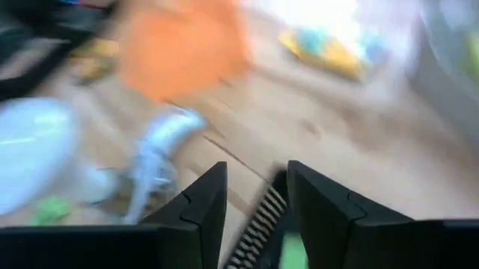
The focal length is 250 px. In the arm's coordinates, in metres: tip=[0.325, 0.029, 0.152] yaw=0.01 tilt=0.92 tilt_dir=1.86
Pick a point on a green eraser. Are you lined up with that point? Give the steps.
Green eraser: pixel (293, 254)
Where the gripper would land if lowered vertically: (303, 226)
Offset right in the picture ≈ -0.009 m
Offset up in the picture ≈ -0.027 m
Picture right, in the arm's axes = (cos(yaw), sin(yaw)) = (cos(0.01), sin(0.01)) = (1.000, 0.010)
Picture up, in the arm's axes = (-sin(yaw), cos(yaw)) = (-0.010, 1.000)
Move = offset right × picture right + offset up × picture up = -0.009 × (1.000, 0.010) + (-0.027) × (-0.010, 1.000) = (-0.009, -0.027) m
New position = tip + move = (0.325, 0.029) + (-0.009, -0.027) = (0.316, 0.002) m
Distance to move = √((-0.009)² + (-0.027)²) = 0.028 m
Lined up (within 0.02 m)? 0.028 ≥ 0.02, so no
